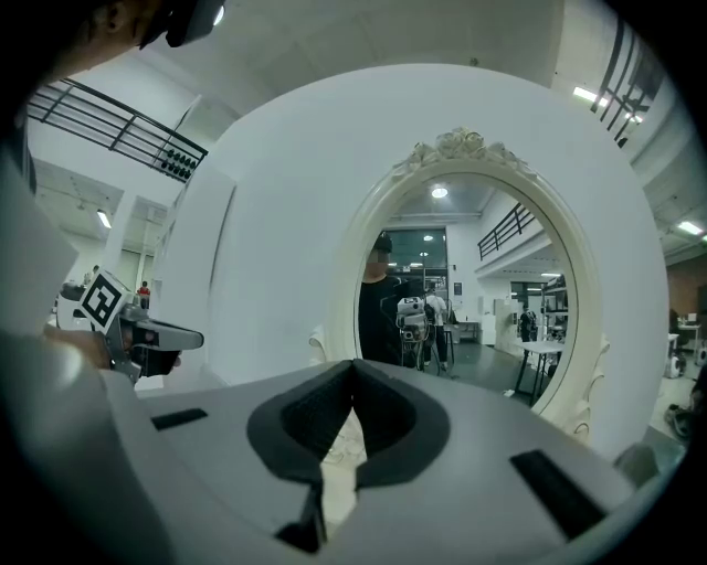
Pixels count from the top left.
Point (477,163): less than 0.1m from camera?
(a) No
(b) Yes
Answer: (a) No
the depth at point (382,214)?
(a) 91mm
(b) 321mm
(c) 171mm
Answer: (b) 321mm
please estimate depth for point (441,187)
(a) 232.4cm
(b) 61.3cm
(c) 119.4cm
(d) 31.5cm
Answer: (d) 31.5cm
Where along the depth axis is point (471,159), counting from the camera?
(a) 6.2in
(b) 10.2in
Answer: (b) 10.2in
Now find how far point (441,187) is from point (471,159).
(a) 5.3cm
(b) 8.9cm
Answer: (b) 8.9cm
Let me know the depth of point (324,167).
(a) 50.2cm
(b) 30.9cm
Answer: (a) 50.2cm
